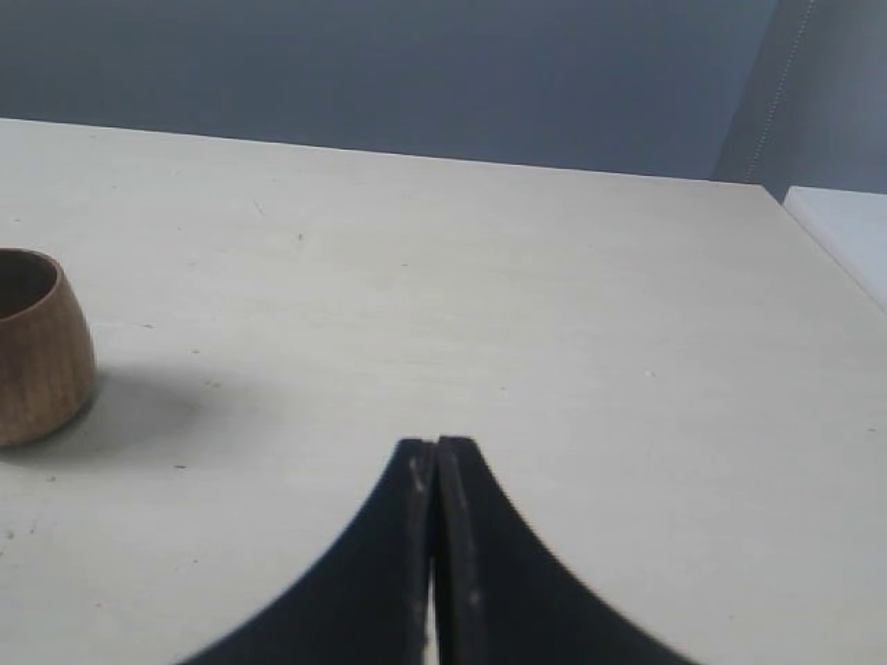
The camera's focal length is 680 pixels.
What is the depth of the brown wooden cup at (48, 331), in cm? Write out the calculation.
Real size ≈ 8.4 cm
Endpoints: (48, 256), (48, 435)
Apparent size = 435 - 256 = 179 px
Distance = focal length × real size / apparent size = 680 × 8.4 / 179 = 31.9 cm
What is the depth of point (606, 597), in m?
0.295
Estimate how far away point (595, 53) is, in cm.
87.0
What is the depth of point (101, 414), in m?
0.352
